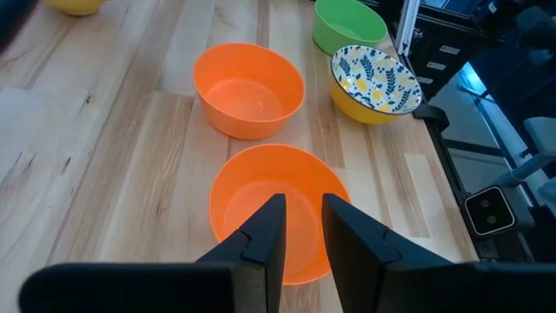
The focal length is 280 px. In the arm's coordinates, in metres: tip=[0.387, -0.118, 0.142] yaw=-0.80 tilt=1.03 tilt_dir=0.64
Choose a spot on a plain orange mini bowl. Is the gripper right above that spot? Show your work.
Plain orange mini bowl: pixel (248, 79)
Spot straight below the gripper: (254, 296)
Offset right in the image ≈ -0.025 m
Offset up in the image ≈ 0.242 m
Image right, in the arm's axes = (cos(yaw), sin(yaw)) = (cos(-0.80), sin(-0.80)) = (0.697, -0.717)
Image up, in the arm's axes = (-sin(yaw), cos(yaw)) = (0.717, 0.697)
Move = offset right × image right + offset up × image up = -0.025 × (0.697, -0.717) + 0.242 × (0.717, 0.697) = (0.156, 0.187) m
Goal = tip + move = (0.387, -0.118) + (0.156, 0.187) = (0.543, 0.069) m
Length of the move = √(0.156² + 0.187²) = 0.244 m
Lined up (within 0.02 m)? 0.244 ≥ 0.02, so no
